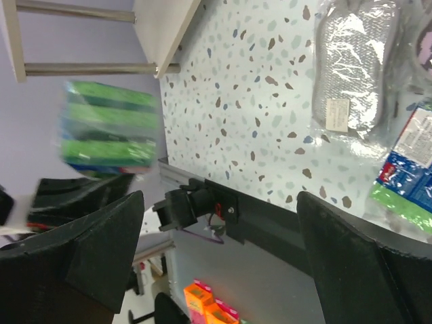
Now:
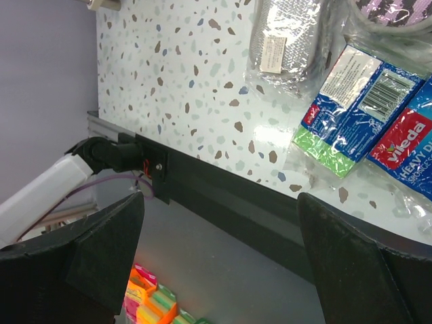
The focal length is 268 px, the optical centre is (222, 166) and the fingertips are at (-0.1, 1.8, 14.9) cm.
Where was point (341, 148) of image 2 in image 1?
[426, 206]
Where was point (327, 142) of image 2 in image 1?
[408, 198]
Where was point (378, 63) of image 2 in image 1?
out of view
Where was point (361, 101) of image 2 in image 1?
out of view
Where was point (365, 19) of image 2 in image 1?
out of view
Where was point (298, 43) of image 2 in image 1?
[363, 104]
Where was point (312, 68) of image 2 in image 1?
[380, 124]
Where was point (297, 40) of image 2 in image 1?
[362, 102]
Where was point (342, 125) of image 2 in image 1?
[423, 183]
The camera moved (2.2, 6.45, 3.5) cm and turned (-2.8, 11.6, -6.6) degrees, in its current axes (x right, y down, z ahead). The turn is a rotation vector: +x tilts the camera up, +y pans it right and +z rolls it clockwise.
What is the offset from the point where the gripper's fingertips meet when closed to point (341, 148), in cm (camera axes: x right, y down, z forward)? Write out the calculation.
In image 1: (426, 206)
Lens distortion: small
Without the rotation = (426, 206) rotated by (2.8, -11.6, 6.6) degrees = (346, 206)
Shift in y = 206 - 148 = 58 px
Pixels from centre = 206 - 166 = 40 px
Depth = (focal length * move down - pixels from centre * move ahead) / shift = (268 * 6.45 - 40 * 3.5) / 58 = (1728.6 - 140) / 58 = 1588.6 / 58 = 27.4 cm
Right of the camera = (x - centre x) * depth / focal length = (341 - 222) * 27.4 / 268 = 12.2 cm
Down from the camera = (y - centre y) * depth / focal length = (148 - 166) * 27.4 / 268 = -1.8 cm
From the fingertips = (right, down, depth) - fingertips = (12.2, -1.8, 27.4) - (-0.1, 1.8, 14.9) = (12.3, -3.6, 12.5) cm
If I closed now, would that point be between the fingertips? no
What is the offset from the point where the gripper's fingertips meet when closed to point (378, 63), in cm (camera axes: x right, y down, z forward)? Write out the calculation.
In image 1: out of view, so can't triangulate
Depth ≈ 23.6 cm
Right of the camera ≈ 14.0 cm
Down from the camera ≈ -9.2 cm
From the fingertips = (right, down, depth) - fingertips = (14.0, -9.2, 23.6) - (-0.1, 1.8, 14.9) = (14.1, -11.0, 8.7) cm
If I closed now, would that point be between the fingertips? no
